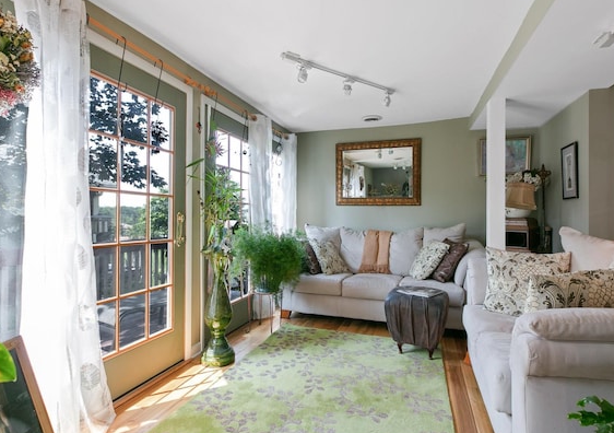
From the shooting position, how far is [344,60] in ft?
8.56

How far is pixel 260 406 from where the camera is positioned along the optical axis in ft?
6.68

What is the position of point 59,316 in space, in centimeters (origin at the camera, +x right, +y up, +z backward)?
(-120, -49, -163)

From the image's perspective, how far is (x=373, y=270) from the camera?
3.91 meters

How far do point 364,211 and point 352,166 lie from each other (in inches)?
25.2

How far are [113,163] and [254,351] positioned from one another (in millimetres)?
1844

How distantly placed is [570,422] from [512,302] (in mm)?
1073

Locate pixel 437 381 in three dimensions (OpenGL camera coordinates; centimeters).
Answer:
(92, -116, -235)

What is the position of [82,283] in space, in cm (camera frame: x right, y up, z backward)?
(-118, -35, -177)

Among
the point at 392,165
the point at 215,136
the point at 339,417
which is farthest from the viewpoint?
the point at 392,165

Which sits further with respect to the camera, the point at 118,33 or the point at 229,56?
the point at 229,56

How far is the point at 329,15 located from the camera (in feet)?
6.66

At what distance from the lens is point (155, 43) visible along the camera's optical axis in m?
2.39

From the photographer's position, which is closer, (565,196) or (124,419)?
(124,419)

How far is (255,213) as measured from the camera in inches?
141

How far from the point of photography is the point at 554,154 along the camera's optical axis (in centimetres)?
345

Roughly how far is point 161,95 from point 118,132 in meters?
0.48

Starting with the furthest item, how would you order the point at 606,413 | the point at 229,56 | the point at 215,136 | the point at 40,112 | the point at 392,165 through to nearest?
1. the point at 392,165
2. the point at 215,136
3. the point at 229,56
4. the point at 40,112
5. the point at 606,413

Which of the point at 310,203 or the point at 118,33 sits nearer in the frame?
the point at 118,33

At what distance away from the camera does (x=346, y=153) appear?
4625mm

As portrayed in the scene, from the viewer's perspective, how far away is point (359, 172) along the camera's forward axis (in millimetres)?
4582

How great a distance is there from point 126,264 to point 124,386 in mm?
787

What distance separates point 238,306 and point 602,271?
9.67 ft
